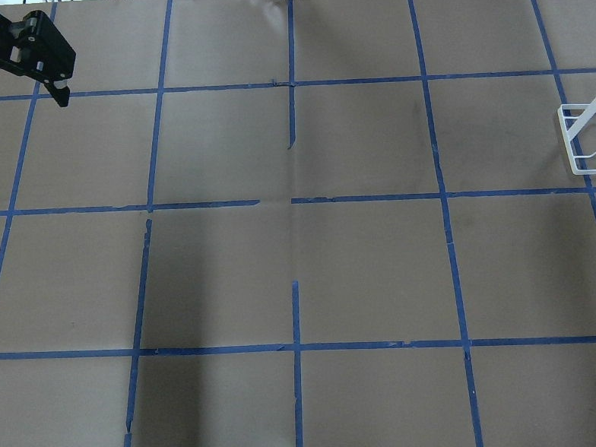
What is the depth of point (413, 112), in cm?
94.2
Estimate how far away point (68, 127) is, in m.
0.97
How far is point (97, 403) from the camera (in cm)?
76.8
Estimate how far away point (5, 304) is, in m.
0.84
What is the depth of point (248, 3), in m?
1.07
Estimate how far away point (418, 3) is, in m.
1.04
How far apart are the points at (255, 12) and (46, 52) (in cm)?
66.7
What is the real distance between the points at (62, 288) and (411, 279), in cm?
54.7
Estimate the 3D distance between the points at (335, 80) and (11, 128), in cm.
60.6
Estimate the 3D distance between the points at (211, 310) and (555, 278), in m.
0.53
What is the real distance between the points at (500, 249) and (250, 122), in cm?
47.0
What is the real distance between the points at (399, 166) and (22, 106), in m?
0.70
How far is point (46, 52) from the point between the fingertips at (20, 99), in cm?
10.3
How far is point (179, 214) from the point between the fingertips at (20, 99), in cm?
38.1
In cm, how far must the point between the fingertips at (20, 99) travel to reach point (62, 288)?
39.3
